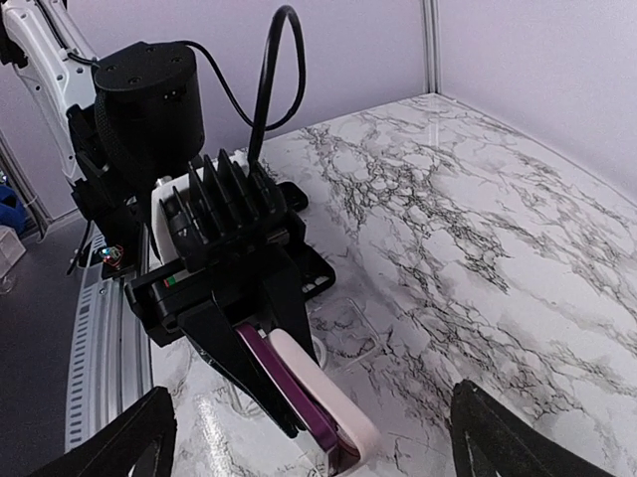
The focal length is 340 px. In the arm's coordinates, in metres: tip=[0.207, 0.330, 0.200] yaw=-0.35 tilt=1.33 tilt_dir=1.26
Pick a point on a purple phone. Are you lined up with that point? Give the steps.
Purple phone: at (313, 416)
Spot straight below the gripper: (327, 438)
Error right in the image ≈ -0.005 m
Error up in the image ≈ 0.009 m
Image right, in the arm's axes = (cos(yaw), sin(yaw)) = (cos(-0.35), sin(-0.35)) = (0.939, -0.343)
Image up, in the arm's axes = (-sin(yaw), cos(yaw)) = (0.343, 0.939)
Move = error right × image right + error up × image up = -0.005 × (0.939, -0.343) + 0.009 × (0.343, 0.939) = (-0.002, 0.010) m
New position = tip + move = (0.207, 0.330) + (-0.002, 0.010) = (0.205, 0.340) m
Length of the move = √((-0.002)² + 0.010²) = 0.010 m
Lined up (within 0.02 m)? 0.010 < 0.02, so yes
